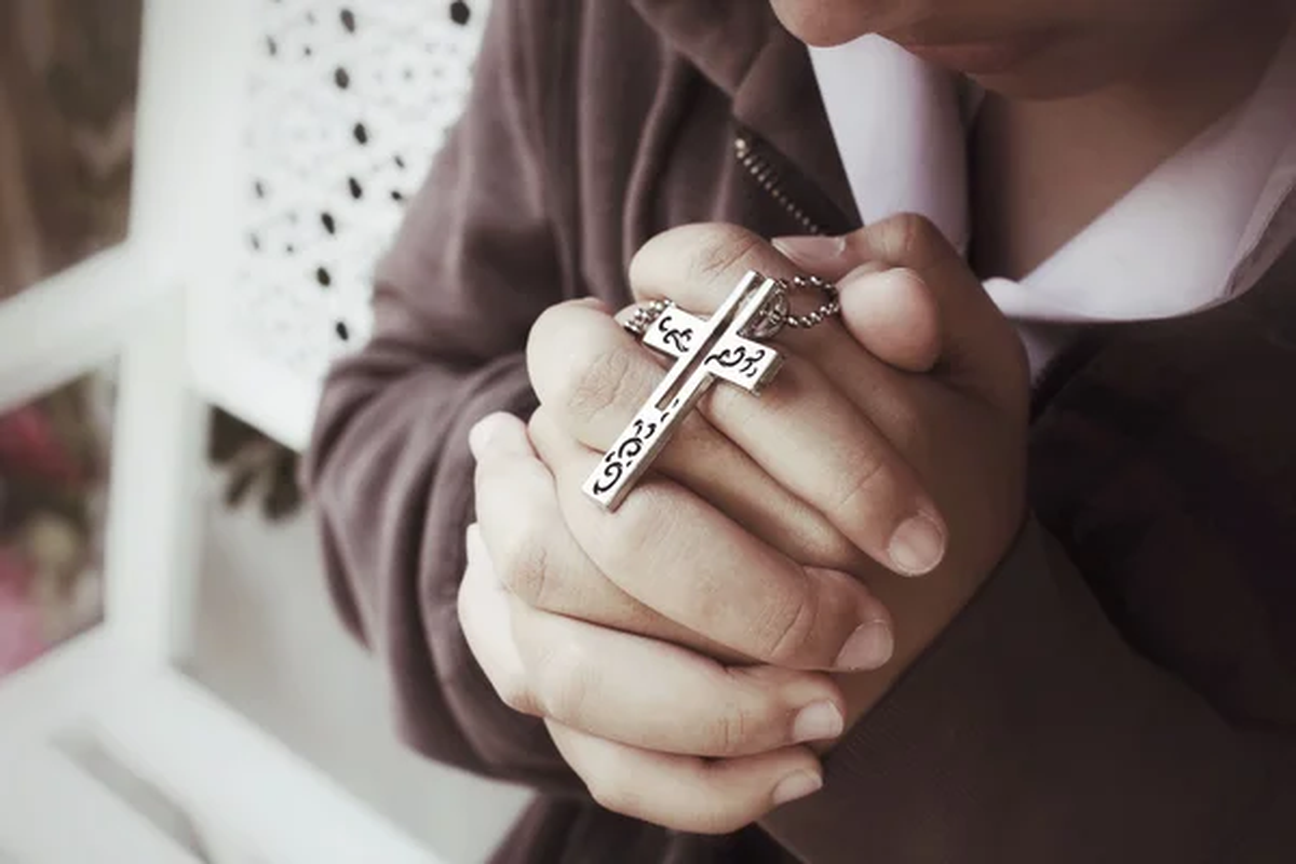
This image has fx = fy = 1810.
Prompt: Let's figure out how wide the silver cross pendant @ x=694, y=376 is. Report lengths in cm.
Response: approximately 2.1 centimetres

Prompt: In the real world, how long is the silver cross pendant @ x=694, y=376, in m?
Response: approximately 0.046 metres

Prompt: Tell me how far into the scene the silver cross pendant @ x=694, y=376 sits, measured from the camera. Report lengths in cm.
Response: approximately 29.5 centimetres

